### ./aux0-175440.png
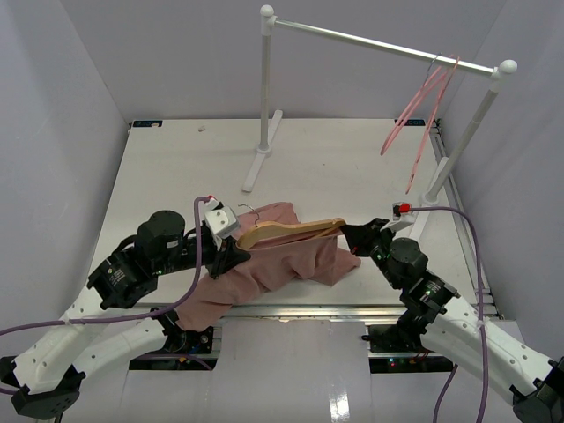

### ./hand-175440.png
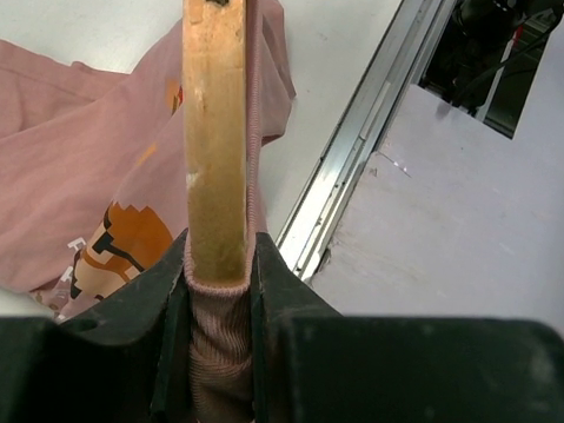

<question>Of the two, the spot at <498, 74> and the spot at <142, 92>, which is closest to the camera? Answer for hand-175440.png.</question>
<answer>The spot at <142, 92>.</answer>
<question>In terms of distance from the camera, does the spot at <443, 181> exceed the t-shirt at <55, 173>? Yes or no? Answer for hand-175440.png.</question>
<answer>Yes.</answer>
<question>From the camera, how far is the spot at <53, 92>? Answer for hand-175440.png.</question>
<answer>39.6 centimeters.</answer>
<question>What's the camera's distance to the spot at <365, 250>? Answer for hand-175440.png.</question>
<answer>43.9 centimeters.</answer>
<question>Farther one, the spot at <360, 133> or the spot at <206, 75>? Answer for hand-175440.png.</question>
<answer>The spot at <360, 133>.</answer>
